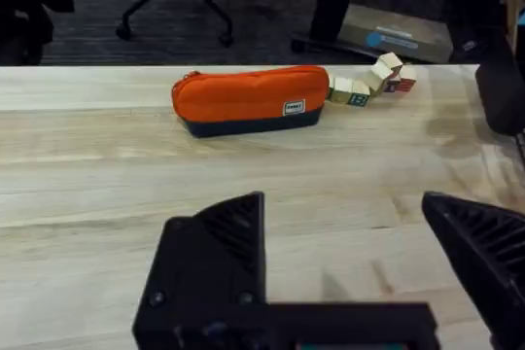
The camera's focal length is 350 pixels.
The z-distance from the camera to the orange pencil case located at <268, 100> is 0.509 metres.
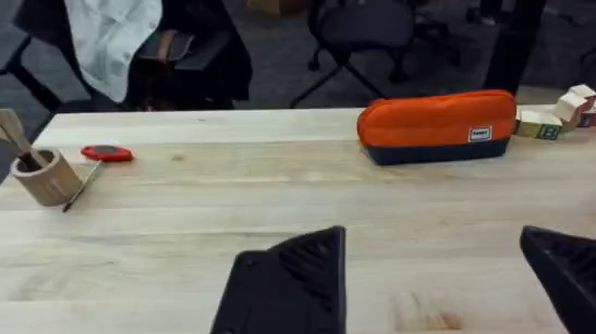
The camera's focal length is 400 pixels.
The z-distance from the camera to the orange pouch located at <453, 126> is 0.564 metres.
